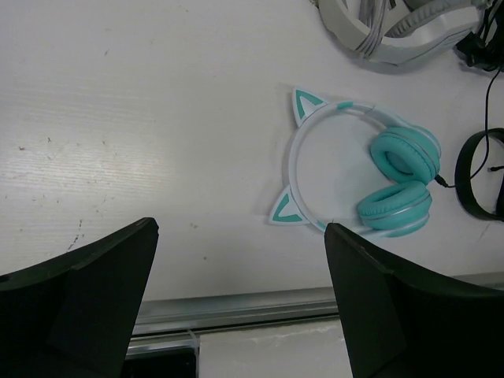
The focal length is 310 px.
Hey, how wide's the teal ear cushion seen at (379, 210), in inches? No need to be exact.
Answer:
around 3in
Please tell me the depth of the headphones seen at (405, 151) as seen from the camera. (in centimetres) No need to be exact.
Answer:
around 37cm
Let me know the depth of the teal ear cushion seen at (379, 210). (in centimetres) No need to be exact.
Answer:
around 37cm
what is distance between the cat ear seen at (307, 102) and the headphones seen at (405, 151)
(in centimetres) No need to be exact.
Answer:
around 13cm
